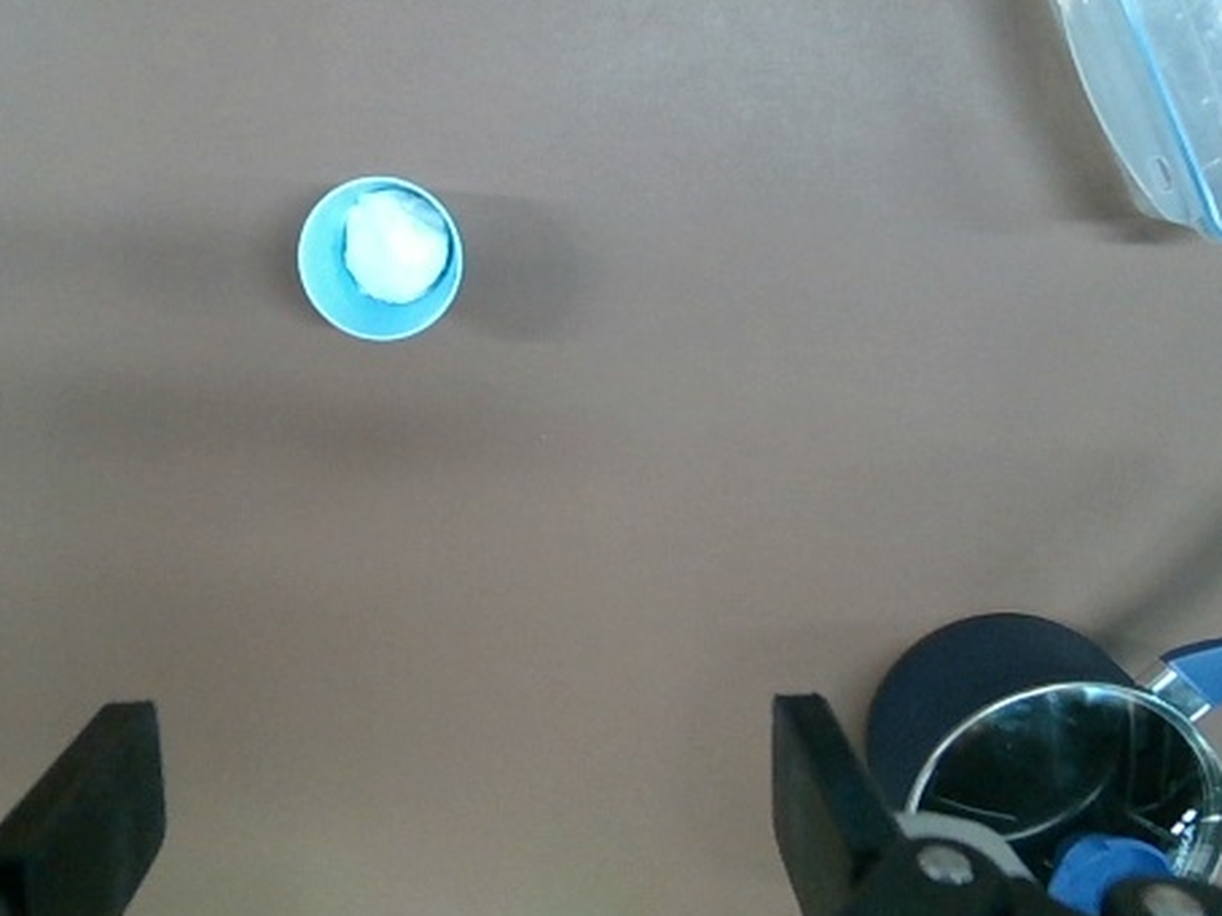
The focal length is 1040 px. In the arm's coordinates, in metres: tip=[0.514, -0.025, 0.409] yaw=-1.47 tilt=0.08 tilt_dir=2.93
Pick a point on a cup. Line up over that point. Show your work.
Cup: pixel (345, 302)
Spot straight below the gripper: (530, 294)
Gap right in the picture ≈ -0.096 m
Gap up in the picture ≈ 0.002 m
Picture right, in the arm's axes = (cos(yaw), sin(yaw)) = (cos(-1.47), sin(-1.47)) = (0.101, -0.995)
Picture up, in the arm's axes = (-sin(yaw), cos(yaw)) = (0.995, 0.101)
Move = gap right * picture right + gap up * picture up = -0.096 * (0.101, -0.995) + 0.002 * (0.995, 0.101) = (-0.008, 0.096) m
New position = tip + move = (0.514, -0.025) + (-0.008, 0.096) = (0.506, 0.071) m
Length of the move = sqrt((-0.008)^2 + 0.096^2) = 0.096 m
Already lined up (within 0.02 m)? 0.096 >= 0.02, so no
